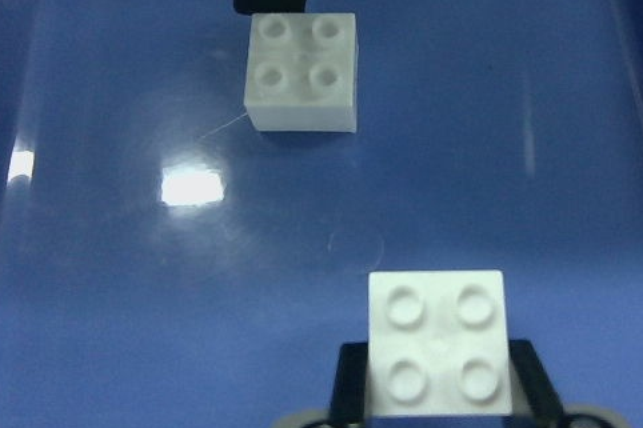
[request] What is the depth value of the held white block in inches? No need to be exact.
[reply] 5
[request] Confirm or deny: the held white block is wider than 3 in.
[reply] No
